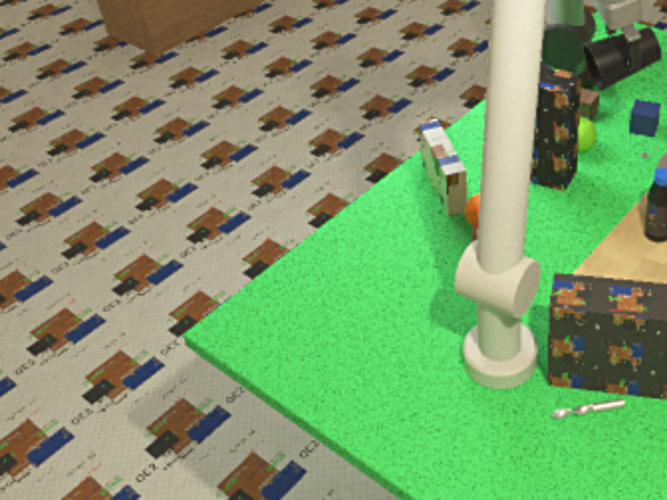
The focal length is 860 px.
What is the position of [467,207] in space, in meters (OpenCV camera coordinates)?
(0.221, -0.069, 1.416)

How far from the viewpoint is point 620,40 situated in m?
1.231

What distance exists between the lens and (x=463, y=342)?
49.83 inches

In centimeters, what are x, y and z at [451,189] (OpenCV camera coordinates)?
(19.7, -9.9, 143.1)

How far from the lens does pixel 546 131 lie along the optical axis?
140.8cm

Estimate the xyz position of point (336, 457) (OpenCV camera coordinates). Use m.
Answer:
(0.013, 0.443, 1.959)

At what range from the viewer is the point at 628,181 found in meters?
1.470

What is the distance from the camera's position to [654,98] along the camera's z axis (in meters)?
1.644

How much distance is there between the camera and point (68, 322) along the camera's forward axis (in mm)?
2391

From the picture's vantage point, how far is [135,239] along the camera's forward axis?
2602 mm

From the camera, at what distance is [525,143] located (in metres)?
0.978

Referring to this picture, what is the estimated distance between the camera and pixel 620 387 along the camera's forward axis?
114.6 centimetres
